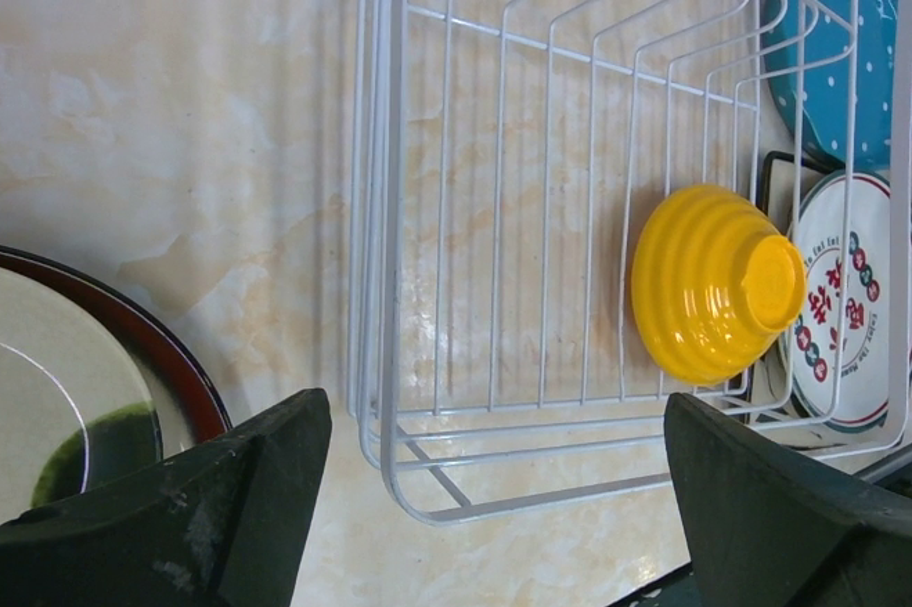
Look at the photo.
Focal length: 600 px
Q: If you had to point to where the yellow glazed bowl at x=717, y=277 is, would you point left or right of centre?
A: right
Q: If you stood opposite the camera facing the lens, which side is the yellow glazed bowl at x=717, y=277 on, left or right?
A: left
